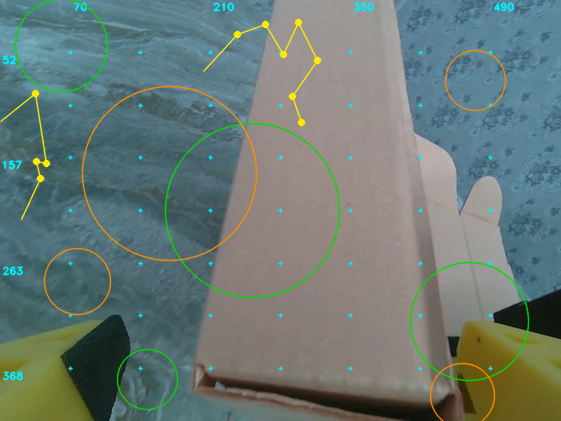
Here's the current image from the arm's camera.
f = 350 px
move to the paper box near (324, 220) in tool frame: 0.7 centimetres to the right, then 3.9 centimetres up, then 0.5 centimetres back
